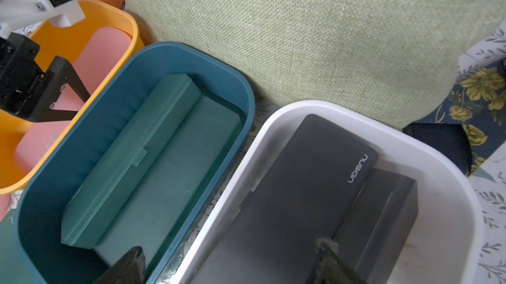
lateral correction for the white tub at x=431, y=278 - Right.
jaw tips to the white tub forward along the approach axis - 0.03 metres.
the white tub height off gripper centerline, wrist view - Down 0.06 metres.
